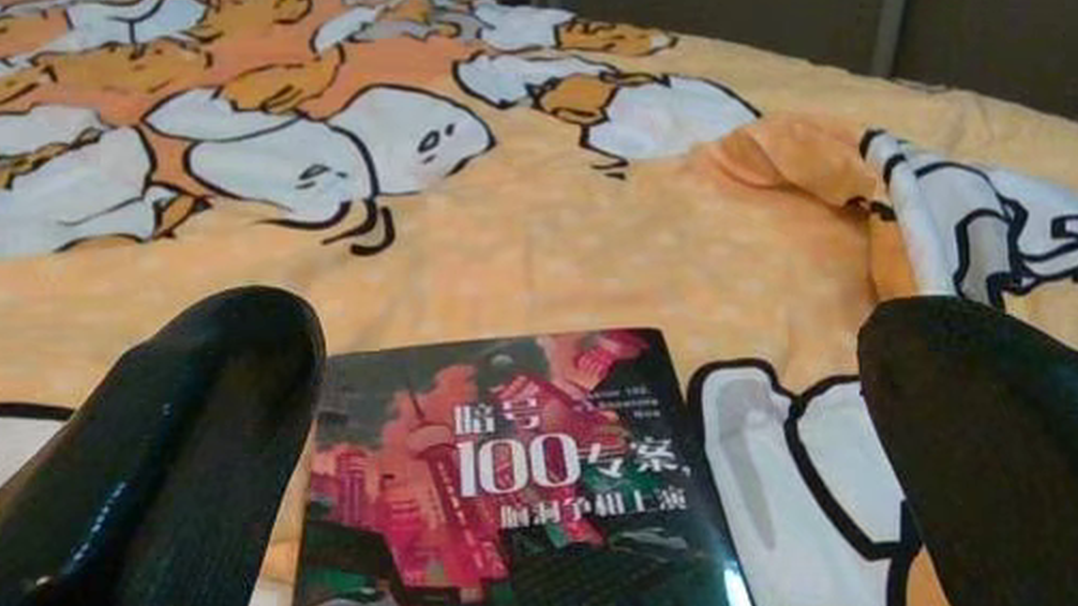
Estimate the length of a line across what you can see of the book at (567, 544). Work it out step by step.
Real span ≈ 13.7 cm
Edge pixels: (303, 544), (727, 544)
Apparent span = 727 - 303 = 424 px
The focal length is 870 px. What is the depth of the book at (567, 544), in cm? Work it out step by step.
Distance from the camera = focal length * real span / apparent span = 870 * 13.7 / 424 = 28.1 cm
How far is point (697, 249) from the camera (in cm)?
43.3
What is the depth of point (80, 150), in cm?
59.4
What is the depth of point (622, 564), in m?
0.271
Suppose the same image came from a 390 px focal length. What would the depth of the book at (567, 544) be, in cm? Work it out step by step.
Distance from the camera = focal length * real span / apparent span = 390 * 13.7 / 424 = 12.6 cm
